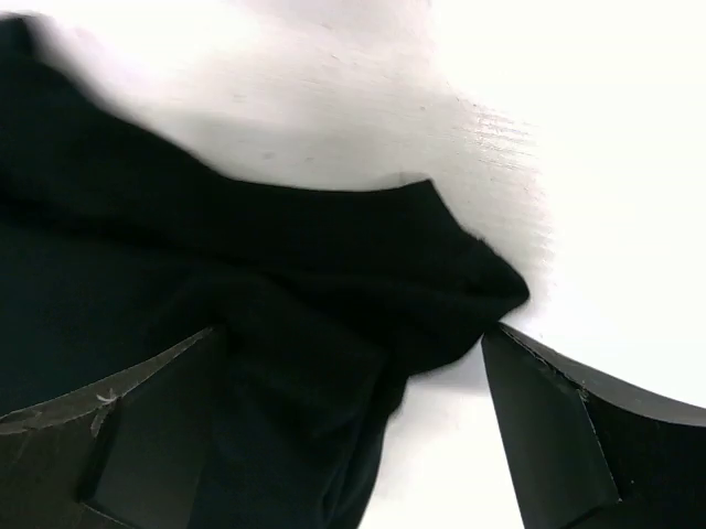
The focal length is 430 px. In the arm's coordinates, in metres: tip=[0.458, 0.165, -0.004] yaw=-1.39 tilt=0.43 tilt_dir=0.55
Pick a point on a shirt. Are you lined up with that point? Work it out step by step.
Shirt: pixel (331, 277)
Going straight down, the gripper lands at: (351, 325)
Offset right in the picture: about -0.007 m
Offset up in the picture: about 0.016 m
Picture right, in the arm's axes = (cos(yaw), sin(yaw)) = (cos(-1.39), sin(-1.39)) = (0.180, -0.984)
Picture up, in the arm's axes = (-sin(yaw), cos(yaw)) = (0.984, 0.180)
Move = offset right * picture right + offset up * picture up = -0.007 * (0.180, -0.984) + 0.016 * (0.984, 0.180) = (0.014, 0.010) m
New position = tip + move = (0.458, 0.165) + (0.014, 0.010) = (0.472, 0.175) m
Distance to move = sqrt(0.014^2 + 0.010^2) = 0.017 m
Lined up (within 0.02 m)? 0.017 < 0.02, so yes
